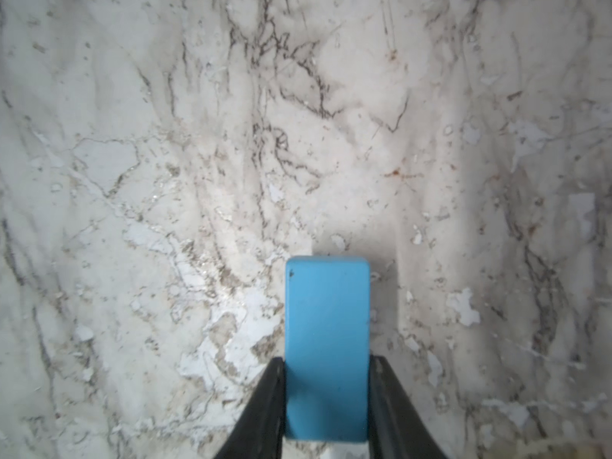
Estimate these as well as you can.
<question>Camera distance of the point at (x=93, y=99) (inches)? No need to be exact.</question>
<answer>Roughly 5 in.</answer>
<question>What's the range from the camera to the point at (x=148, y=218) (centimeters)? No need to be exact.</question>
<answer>Roughly 12 cm.</answer>
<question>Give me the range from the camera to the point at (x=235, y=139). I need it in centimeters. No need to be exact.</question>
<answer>Roughly 11 cm.</answer>
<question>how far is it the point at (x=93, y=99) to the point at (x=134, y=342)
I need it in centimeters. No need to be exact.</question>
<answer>Roughly 11 cm.</answer>
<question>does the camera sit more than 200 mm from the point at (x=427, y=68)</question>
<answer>No.</answer>
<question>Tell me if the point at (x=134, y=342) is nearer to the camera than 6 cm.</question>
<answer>No.</answer>
